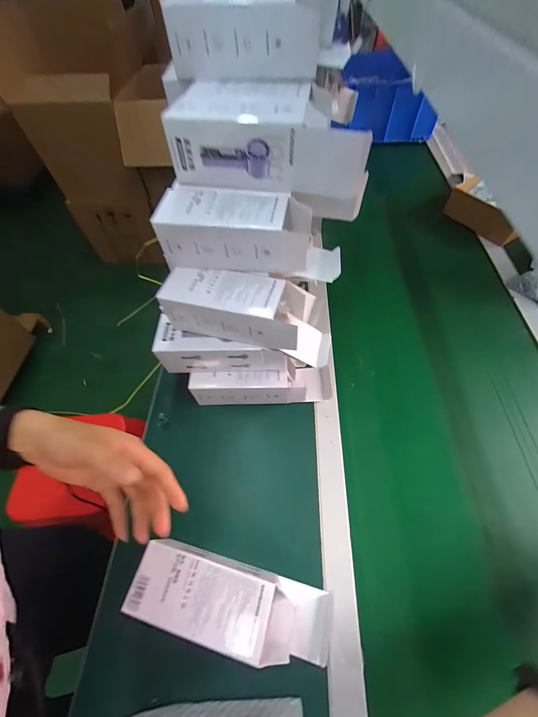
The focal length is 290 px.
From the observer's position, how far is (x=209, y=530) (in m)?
0.555

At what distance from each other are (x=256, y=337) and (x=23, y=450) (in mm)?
279

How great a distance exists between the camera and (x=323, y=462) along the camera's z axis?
0.476m

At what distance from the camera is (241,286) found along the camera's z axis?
1.282 feet

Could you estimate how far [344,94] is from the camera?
0.691 m

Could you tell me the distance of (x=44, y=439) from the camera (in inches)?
10.73

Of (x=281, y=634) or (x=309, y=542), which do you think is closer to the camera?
(x=281, y=634)

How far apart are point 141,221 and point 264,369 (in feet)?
4.447

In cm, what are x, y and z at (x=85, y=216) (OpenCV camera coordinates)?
(-97.0, -75.2, 152.0)

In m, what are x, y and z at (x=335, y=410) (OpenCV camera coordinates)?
(0.116, 0.092, 0.502)

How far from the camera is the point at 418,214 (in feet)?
2.665

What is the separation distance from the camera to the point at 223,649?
0.305m

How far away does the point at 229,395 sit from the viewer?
48.2 centimetres

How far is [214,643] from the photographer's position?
30.7 cm

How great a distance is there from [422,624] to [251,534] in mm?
298

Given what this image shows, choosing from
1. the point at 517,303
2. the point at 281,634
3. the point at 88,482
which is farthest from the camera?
the point at 517,303

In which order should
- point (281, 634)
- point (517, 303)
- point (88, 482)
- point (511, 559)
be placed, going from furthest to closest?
point (517, 303)
point (511, 559)
point (281, 634)
point (88, 482)

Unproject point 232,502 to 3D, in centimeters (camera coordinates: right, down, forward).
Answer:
(-7.2, 28.8, 57.5)

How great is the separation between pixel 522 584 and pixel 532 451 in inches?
7.61

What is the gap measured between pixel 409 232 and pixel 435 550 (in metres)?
0.731

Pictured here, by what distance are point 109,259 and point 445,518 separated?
1968 millimetres

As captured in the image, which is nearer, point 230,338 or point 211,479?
point 230,338

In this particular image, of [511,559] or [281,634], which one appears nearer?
[281,634]
